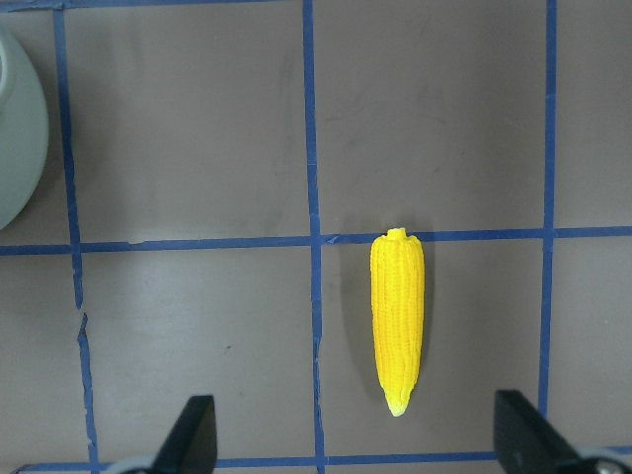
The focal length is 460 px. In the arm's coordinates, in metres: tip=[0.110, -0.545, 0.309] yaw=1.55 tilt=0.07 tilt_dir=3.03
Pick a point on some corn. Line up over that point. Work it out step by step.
Corn: pixel (398, 271)
Where the gripper would land: (330, 285)
Error right in the image ≈ 0.062 m
Error up in the image ≈ 0.019 m
Image right, in the arm's axes = (cos(yaw), sin(yaw)) = (cos(1.55), sin(1.55)) = (0.021, 1.000)
Image up, in the arm's axes = (-sin(yaw), cos(yaw)) = (-1.000, 0.021)
Move = error right × image right + error up × image up = 0.062 × (0.021, 1.000) + 0.019 × (-1.000, 0.021) = (-0.018, 0.062) m
Target = tip + move = (0.110, -0.545) + (-0.018, 0.062) = (0.092, -0.483) m
Length of the move = √((-0.018)² + 0.062²) = 0.065 m
Lined up before the move (within 0.02 m)? 0.065 ≥ 0.02, so no
